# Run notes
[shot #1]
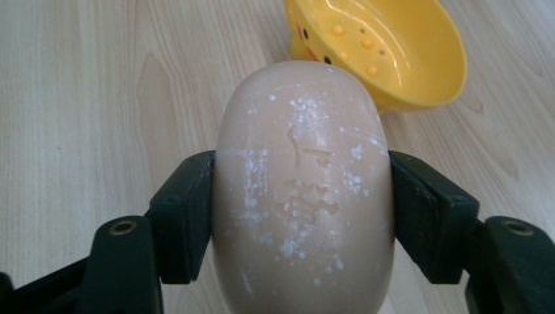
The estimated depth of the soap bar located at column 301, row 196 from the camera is 7 centimeters.
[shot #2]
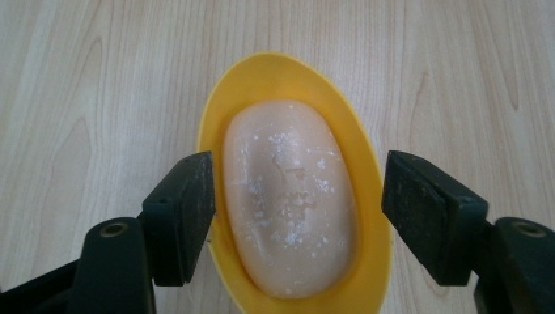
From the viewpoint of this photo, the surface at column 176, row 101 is 19 centimeters away.
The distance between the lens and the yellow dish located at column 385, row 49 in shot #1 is 20 centimeters.
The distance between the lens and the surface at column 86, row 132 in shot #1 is 18 centimeters.
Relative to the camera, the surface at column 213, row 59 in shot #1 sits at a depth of 21 centimeters.
